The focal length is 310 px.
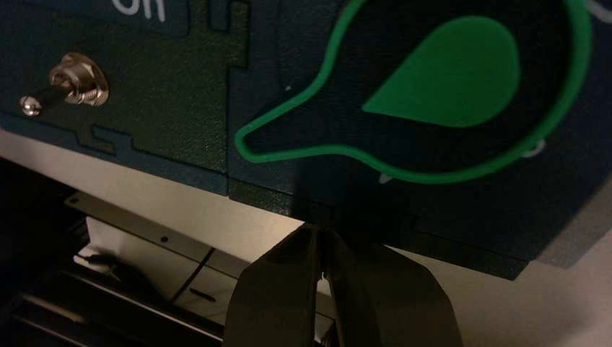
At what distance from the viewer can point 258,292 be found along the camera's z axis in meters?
0.074

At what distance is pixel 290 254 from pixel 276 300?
2.5 cm

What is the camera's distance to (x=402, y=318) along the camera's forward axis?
0.069 m

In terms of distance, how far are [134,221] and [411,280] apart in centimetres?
47.0

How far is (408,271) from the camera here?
0.082 metres

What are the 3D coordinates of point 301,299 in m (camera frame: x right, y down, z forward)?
(0.000, 0.029, 0.072)

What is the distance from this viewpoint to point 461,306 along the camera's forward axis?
230 millimetres

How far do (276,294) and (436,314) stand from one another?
0.122 feet

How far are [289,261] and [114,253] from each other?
18.65 inches

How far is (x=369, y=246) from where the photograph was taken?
9.9 cm

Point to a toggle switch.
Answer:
(68, 83)

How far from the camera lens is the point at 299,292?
0.242ft

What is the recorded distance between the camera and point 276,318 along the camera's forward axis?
0.070 metres

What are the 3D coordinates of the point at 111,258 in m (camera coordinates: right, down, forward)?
(-0.284, 0.125, 0.456)

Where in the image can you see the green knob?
(448, 73)

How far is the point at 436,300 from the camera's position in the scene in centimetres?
7.0
